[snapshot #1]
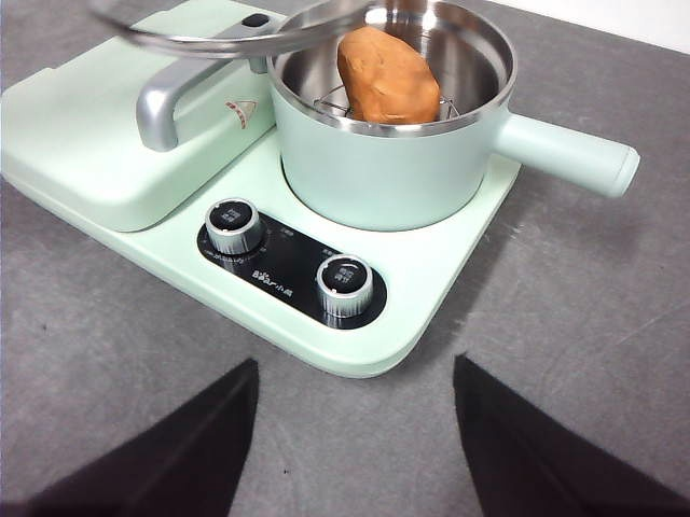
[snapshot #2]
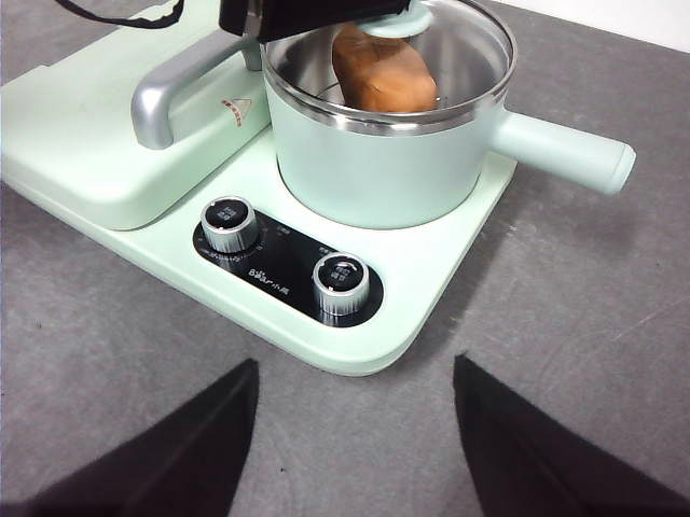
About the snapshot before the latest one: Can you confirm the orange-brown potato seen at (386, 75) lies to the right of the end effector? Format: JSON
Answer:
{"estimate": true}
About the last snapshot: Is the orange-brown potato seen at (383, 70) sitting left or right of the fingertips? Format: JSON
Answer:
{"estimate": "right"}
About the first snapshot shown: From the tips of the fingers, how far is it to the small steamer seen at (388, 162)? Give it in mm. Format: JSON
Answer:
{"estimate_mm": 180}
